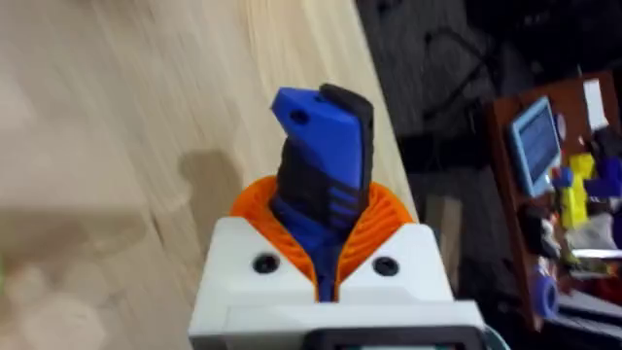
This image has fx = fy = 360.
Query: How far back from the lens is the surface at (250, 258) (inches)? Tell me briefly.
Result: The surface at (250, 258) is at a depth of 5.5 inches.
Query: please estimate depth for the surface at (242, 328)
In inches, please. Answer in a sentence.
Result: The distance from the camera to the surface at (242, 328) is 4.4 inches.
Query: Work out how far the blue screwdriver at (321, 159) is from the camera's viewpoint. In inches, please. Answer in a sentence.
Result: In camera coordinates, the blue screwdriver at (321, 159) has a depth of 6.5 inches.
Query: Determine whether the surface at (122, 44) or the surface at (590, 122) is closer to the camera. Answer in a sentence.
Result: Comparing the surface at (122, 44) and the surface at (590, 122), the smaller distance from the camera belongs to the surface at (122, 44).
